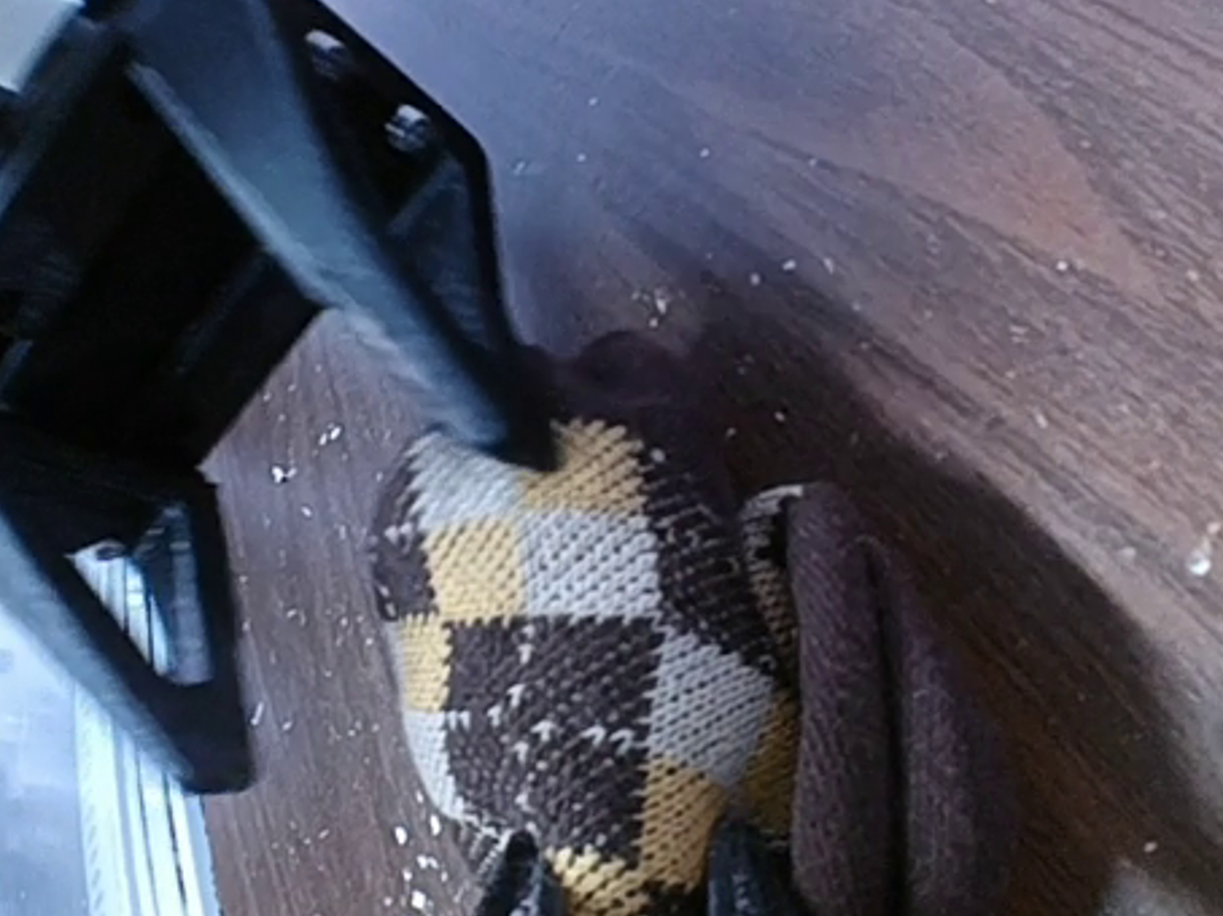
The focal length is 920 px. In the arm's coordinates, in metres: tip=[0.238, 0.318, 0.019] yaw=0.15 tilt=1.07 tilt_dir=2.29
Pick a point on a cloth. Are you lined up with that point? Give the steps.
Cloth: at (642, 656)
Going straight down, the gripper lands at: (782, 848)
Offset right in the picture ≈ 0.011 m (as if seen from straight overhead; perspective puts the point's pixel left of the landing spot)
Offset up in the picture ≈ 0.023 m
Picture right, in the arm's axes = (cos(yaw), sin(yaw)) = (cos(0.15), sin(0.15)) = (0.989, 0.149)
Picture up, in the arm's axes = (-sin(yaw), cos(yaw)) = (-0.149, 0.989)
Move = offset right × picture right + offset up × picture up = 0.011 × (0.989, 0.149) + 0.023 × (-0.149, 0.989) = (0.007, 0.024) m
Goal = tip + move = (0.238, 0.318) + (0.007, 0.024) = (0.245, 0.342) m
Length of the move = √(0.007² + 0.024²) = 0.025 m
Lined up (within 0.02 m)? 0.025 ≥ 0.02, so no
